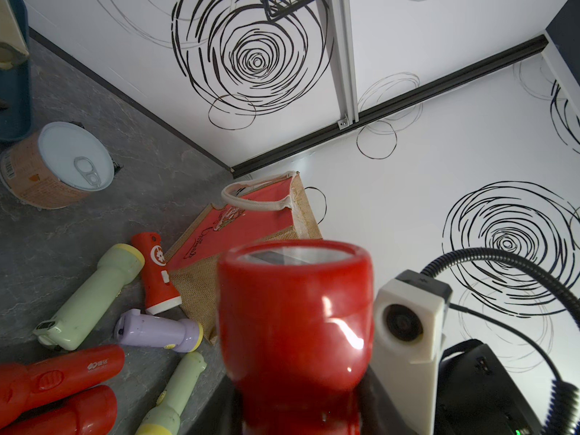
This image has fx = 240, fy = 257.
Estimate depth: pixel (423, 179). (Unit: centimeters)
67.8
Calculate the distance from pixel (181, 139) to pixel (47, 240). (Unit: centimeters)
36.3
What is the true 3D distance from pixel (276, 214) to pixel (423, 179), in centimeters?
49.9
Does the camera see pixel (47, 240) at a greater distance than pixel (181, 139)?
no
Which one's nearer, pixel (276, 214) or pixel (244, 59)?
pixel (276, 214)
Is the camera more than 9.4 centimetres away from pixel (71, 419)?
yes
